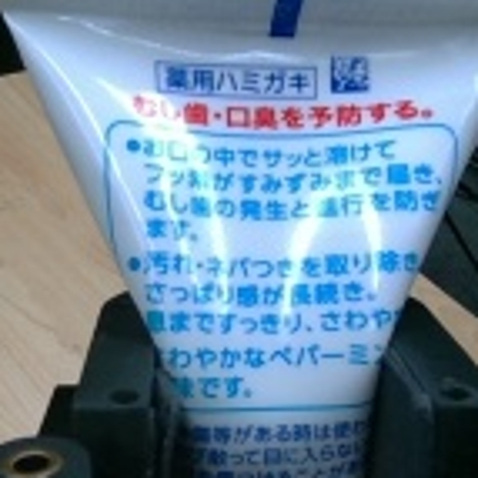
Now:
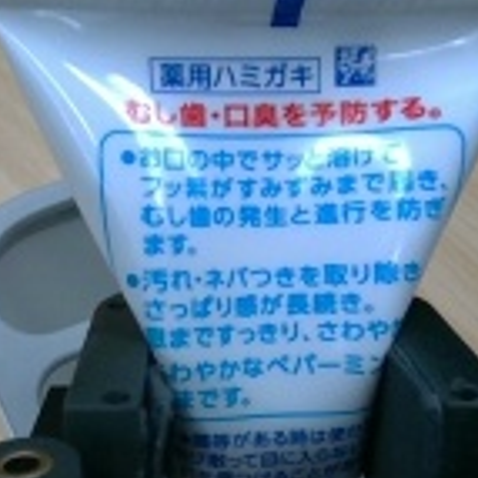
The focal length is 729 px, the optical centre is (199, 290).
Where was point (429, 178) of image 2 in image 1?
moved
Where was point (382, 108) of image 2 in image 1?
moved
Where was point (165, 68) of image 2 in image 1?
moved
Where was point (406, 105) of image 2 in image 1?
moved
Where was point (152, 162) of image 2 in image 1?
moved
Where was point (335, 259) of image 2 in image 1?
moved
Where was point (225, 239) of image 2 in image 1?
moved
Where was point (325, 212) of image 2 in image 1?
moved
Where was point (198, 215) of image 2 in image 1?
moved
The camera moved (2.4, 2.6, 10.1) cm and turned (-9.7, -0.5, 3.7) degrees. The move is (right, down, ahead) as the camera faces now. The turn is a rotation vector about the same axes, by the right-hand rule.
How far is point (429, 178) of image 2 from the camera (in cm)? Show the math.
In image 1: it moved, so can't triangulate
Estimated depth ≈ 8.2 cm
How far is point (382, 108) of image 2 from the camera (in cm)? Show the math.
In image 1: it moved, so can't triangulate
Estimated depth ≈ 8.0 cm
